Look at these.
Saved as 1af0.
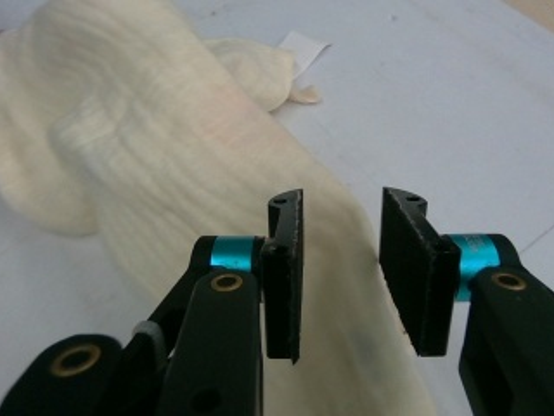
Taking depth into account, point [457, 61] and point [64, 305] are twenty-nine centimetres apart.
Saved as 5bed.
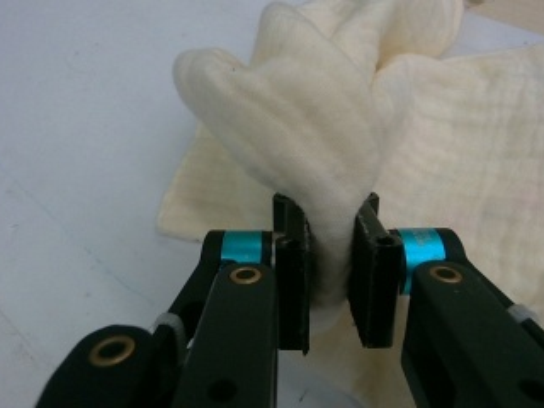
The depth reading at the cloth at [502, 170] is thirteen centimetres.
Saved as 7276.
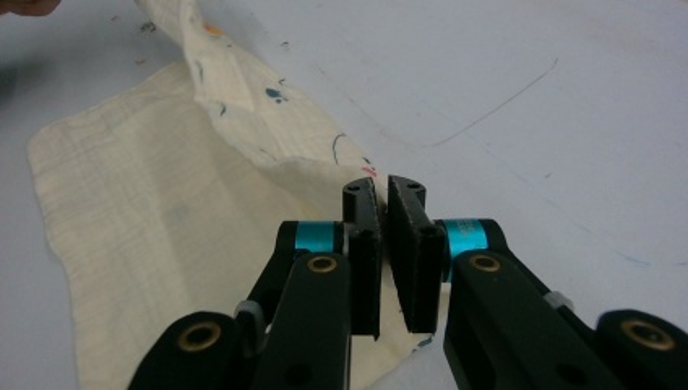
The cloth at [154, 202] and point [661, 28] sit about thirty-six centimetres from each other.
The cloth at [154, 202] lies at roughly twenty-three centimetres from the camera.
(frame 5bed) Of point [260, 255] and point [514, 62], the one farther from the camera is point [514, 62].
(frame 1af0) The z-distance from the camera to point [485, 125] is twenty-three centimetres.
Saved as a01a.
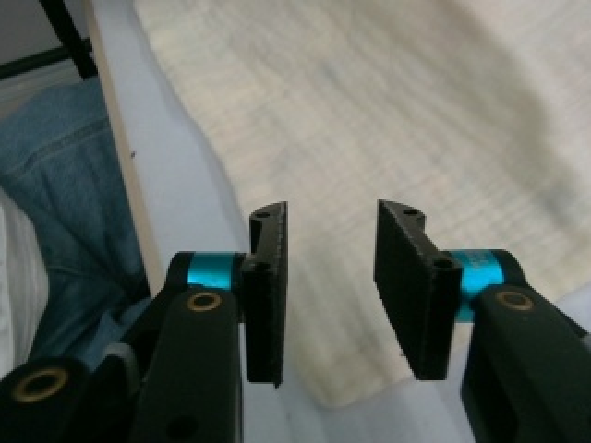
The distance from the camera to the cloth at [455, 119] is nineteen centimetres.
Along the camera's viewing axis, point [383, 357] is fourteen centimetres out.
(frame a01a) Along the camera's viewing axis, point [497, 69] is twenty centimetres out.
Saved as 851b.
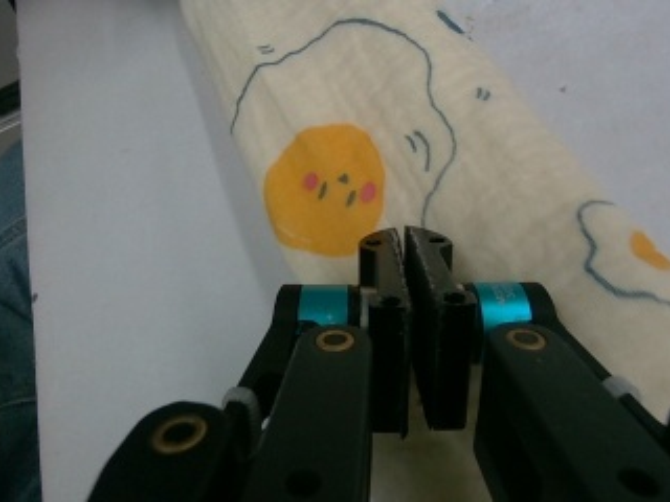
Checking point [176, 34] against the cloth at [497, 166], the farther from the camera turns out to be point [176, 34].
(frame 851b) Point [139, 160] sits seventeen centimetres from the camera.
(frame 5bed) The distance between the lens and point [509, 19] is eighteen centimetres.
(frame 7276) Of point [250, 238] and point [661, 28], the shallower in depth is point [250, 238].
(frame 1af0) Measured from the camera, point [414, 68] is twenty-six centimetres away.
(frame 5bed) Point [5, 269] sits fifteen centimetres from the camera.
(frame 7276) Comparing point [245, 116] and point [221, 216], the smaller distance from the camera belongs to point [245, 116].
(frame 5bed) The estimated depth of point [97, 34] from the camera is twenty-two centimetres.
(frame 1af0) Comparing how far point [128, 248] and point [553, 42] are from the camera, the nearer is point [128, 248].
